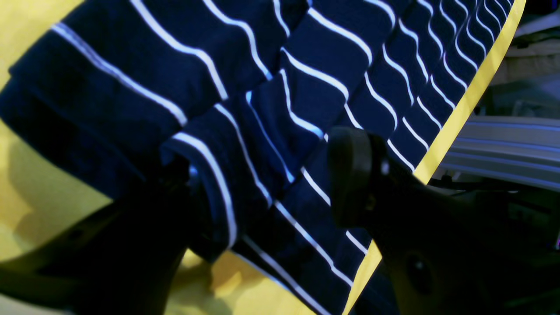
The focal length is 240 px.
[request] Tell me the distance between the camera and the point at (12, 78). Round it.
[reply] 8 centimeters
[request] Compare the depth of the point at (408, 152) and the point at (543, 171). Which is farther?
[reply] the point at (543, 171)
[request] Which is closer to where the photo was taken from, the point at (127, 166) or the point at (539, 131)?
[reply] the point at (127, 166)
[request] In the actual world, the point at (66, 32) is how far from the point at (525, 180)? Round it.
[reply] 42 centimeters
[request] How much extra distance from the camera does the point at (525, 180) have compared with the point at (66, 32)? Round it.
[reply] 19 centimeters
